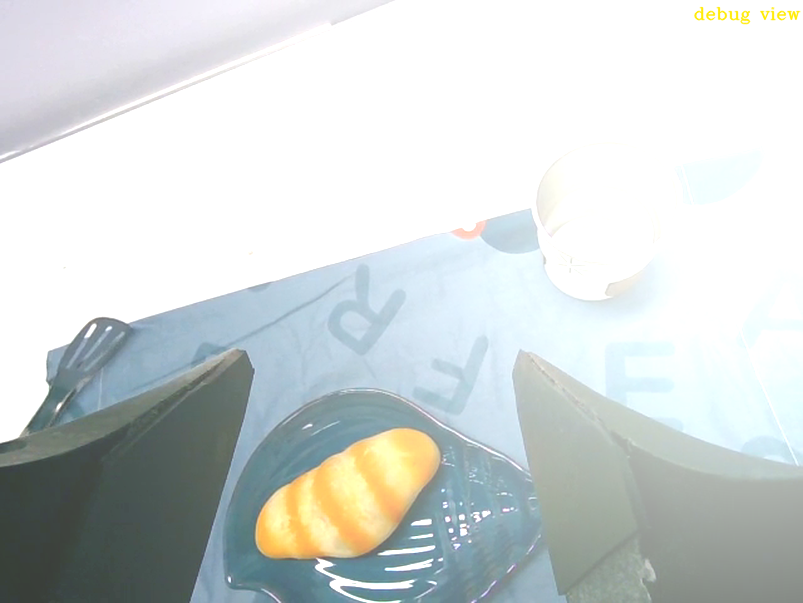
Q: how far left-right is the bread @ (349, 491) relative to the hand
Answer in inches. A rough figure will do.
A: 1 inch to the left
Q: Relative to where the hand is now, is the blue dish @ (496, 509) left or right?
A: right
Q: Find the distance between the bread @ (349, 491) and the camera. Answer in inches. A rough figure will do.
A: 12 inches
